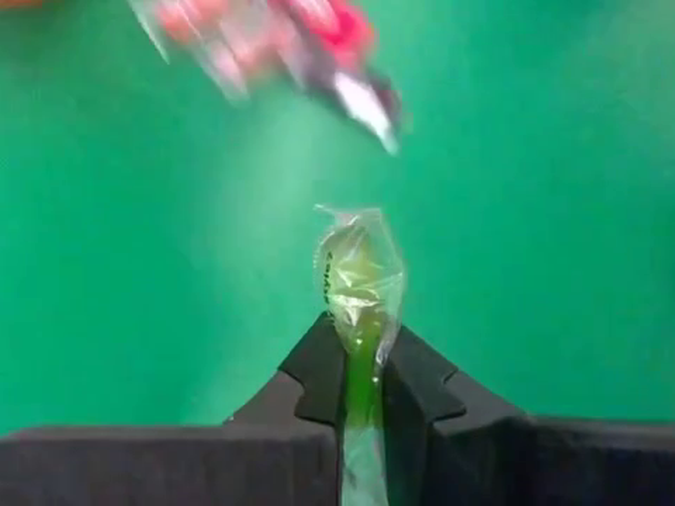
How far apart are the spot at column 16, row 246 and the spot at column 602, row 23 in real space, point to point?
Roughly 457 mm.
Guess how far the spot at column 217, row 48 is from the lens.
Depth: 287 mm.
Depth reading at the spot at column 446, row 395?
The depth is 67 mm.
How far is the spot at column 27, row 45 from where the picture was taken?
About 257 mm from the camera.
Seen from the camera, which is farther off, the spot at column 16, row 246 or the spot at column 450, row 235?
The spot at column 450, row 235 sits farther back.
